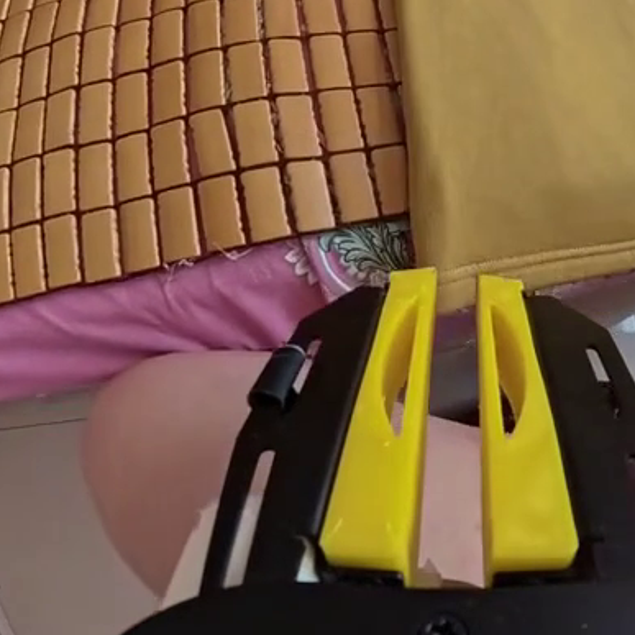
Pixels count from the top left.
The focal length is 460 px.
Report the depth value at pixel column 379, row 173.

26.1 cm

How far does pixel column 141, row 283 sit from pixel column 453, row 223?

18.2 cm

Say whether pixel column 291, row 271 is located less than 10 cm from the camera that shot this. Answer yes or no.

no

Measure how far pixel column 440, row 161 and pixel column 97, row 260 are from each other.

20.8 cm

